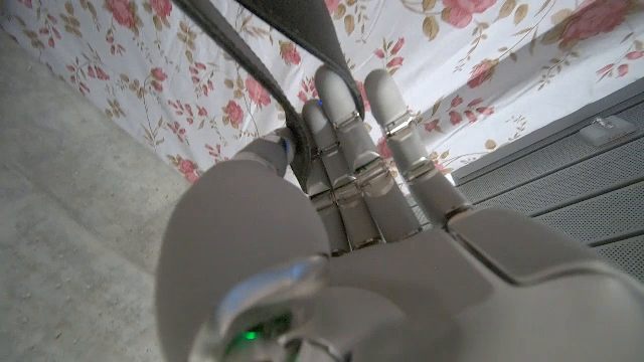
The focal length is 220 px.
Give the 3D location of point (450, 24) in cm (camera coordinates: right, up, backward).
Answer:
(17.8, 21.4, -31.1)

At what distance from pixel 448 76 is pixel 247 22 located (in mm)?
352

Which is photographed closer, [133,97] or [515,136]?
[515,136]

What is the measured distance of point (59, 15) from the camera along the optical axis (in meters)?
0.48

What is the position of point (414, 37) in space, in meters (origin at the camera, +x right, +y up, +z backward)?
(0.136, 0.210, -0.331)

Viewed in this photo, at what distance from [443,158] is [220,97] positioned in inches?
18.44

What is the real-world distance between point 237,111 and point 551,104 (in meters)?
0.55

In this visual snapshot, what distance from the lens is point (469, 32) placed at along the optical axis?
0.31 m

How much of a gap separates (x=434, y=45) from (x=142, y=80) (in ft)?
2.03

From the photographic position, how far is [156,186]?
69.9 centimetres

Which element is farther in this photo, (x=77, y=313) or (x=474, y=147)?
(x=77, y=313)

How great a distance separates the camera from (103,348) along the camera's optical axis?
19.12 inches

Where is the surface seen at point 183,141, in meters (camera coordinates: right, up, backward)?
(-0.363, 0.121, -0.584)

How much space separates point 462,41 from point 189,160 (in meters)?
0.65

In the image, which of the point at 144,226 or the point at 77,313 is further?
the point at 144,226

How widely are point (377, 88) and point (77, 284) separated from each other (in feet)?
2.42

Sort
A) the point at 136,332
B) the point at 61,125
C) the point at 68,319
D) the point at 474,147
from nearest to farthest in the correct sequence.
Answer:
the point at 474,147, the point at 68,319, the point at 136,332, the point at 61,125

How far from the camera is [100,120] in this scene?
0.66m

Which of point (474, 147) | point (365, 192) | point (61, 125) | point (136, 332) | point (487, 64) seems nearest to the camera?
point (365, 192)

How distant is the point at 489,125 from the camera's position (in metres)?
0.36

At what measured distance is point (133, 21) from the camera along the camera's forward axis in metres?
0.45

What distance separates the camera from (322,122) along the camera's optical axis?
0.13 meters

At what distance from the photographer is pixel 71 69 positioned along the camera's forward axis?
1.802ft
